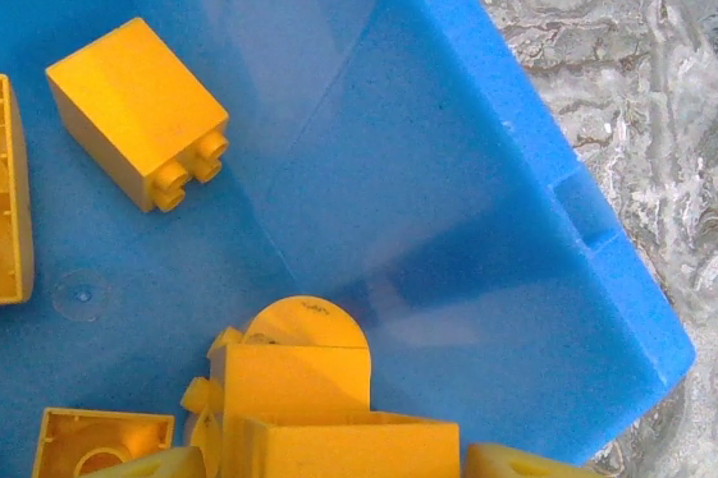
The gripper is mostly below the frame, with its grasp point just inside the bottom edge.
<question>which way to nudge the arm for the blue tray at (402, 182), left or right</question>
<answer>right</answer>
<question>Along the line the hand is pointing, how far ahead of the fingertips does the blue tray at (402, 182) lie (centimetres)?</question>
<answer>about 3.4 centimetres</answer>
